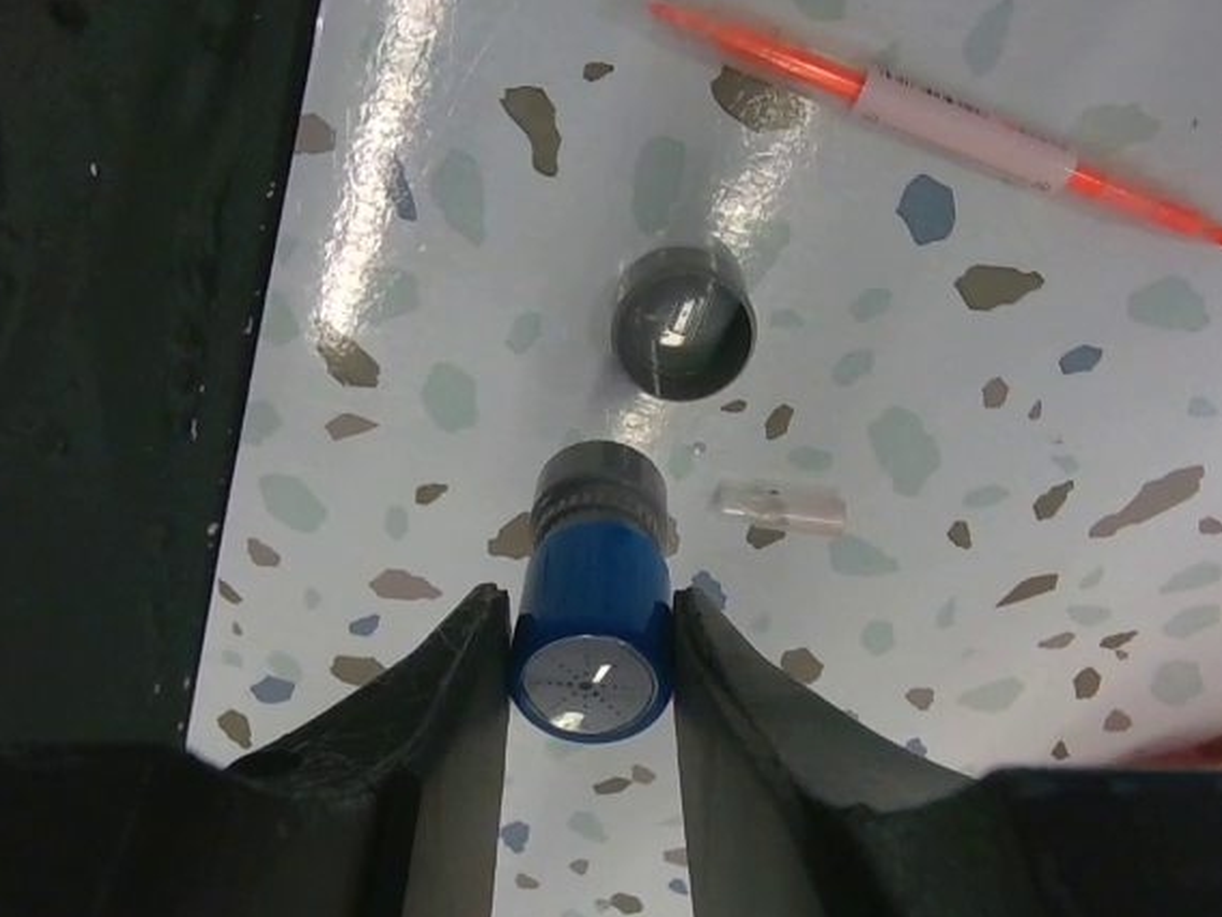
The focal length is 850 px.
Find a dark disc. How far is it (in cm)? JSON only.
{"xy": [683, 323], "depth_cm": 19.5}
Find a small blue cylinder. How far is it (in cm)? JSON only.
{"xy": [588, 586], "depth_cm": 13.3}
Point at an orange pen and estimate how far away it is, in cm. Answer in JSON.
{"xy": [949, 123], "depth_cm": 17.2}
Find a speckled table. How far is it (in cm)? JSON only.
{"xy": [928, 608], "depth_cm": 25.0}
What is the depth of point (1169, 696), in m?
0.27
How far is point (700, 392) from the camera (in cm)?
19.9
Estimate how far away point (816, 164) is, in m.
0.18
